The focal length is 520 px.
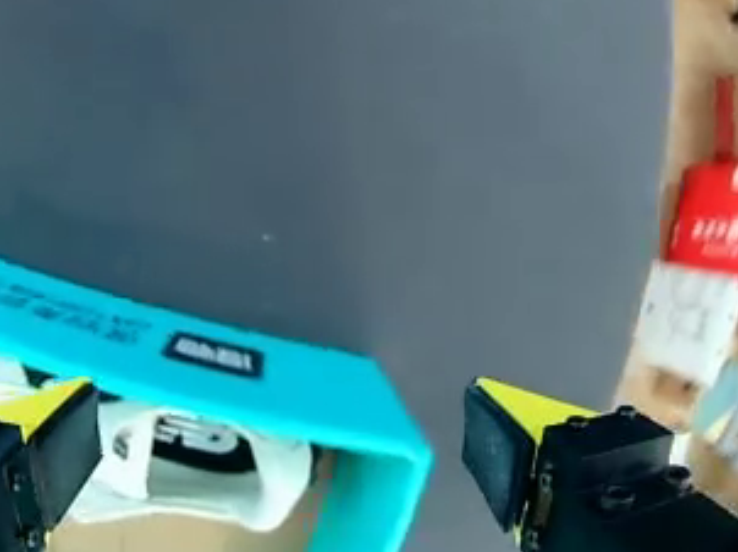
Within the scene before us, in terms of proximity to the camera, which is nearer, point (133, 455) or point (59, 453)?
point (59, 453)

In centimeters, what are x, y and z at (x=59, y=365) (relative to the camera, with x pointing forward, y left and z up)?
(20.3, 13.7, -4.6)

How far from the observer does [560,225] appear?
38.9 centimetres

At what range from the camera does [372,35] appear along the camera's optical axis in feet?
1.113

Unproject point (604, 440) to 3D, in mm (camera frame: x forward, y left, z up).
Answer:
(77, -40, -28)

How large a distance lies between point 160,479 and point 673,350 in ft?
4.076

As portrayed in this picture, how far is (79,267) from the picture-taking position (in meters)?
0.325

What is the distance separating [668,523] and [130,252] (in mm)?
345

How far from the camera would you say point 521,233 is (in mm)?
383

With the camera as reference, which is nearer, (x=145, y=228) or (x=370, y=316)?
(x=145, y=228)

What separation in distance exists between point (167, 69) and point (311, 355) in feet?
0.718

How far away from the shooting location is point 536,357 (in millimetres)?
401

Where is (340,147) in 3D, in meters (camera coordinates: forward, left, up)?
(0.347, 0.019, 0.088)

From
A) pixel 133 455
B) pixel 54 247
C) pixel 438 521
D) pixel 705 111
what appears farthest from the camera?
pixel 705 111

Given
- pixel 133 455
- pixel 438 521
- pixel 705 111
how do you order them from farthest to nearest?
pixel 705 111
pixel 438 521
pixel 133 455

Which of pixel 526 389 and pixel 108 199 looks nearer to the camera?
pixel 108 199

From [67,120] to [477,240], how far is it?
1.018 ft

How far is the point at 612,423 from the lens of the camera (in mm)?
83

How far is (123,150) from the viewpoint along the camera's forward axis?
0.318 metres

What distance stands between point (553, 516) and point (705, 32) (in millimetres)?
1760

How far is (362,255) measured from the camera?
36.1 centimetres

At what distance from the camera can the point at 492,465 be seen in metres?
0.103

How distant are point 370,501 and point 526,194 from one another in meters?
0.243
